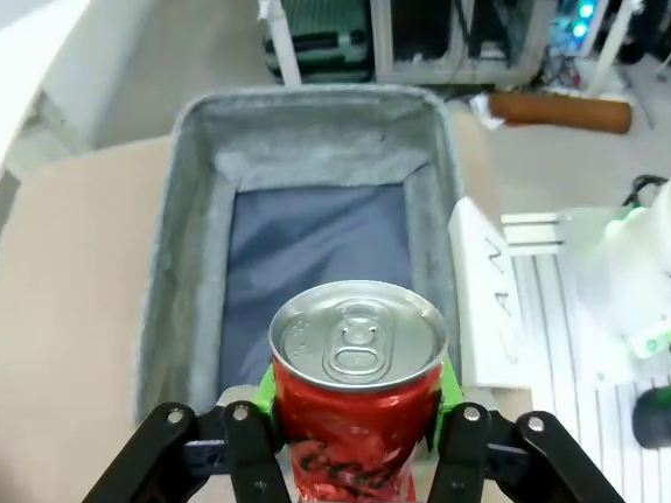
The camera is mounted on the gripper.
Prompt: Please give distance of the red can at 358,382 from the spot at pixel 486,311. Report lengths in centimeters. Digits only.
Response: 17.5

Prompt: How much distance separates the camera from the spot at pixel 13,19? Report lengths in centimeters. Digits only.
Response: 118.6

Prompt: I'd like the distance from the camera to the red can at 358,382. Report lengths in centimeters. Digits only.
Response: 10.9

Prompt: Would you say the spot at pixel 323,175 or the spot at pixel 446,447 is farther from the camera?
Response: spot at pixel 323,175

Prompt: Which is at a greater distance from the camera, the spot at pixel 487,97 or the spot at pixel 512,374?
Response: spot at pixel 487,97

Prompt: How far are the spot at pixel 446,447 and the spot at pixel 512,374 from each other? Report lengths in centimeters. Digits only.
Response: 19.9

